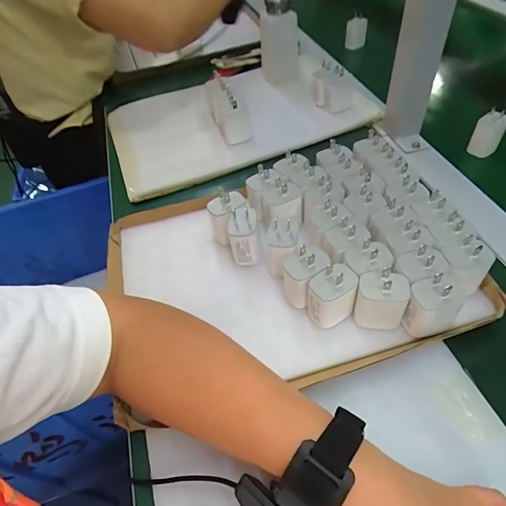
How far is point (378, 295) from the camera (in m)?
0.315
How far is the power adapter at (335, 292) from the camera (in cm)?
33.6
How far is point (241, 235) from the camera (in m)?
0.380
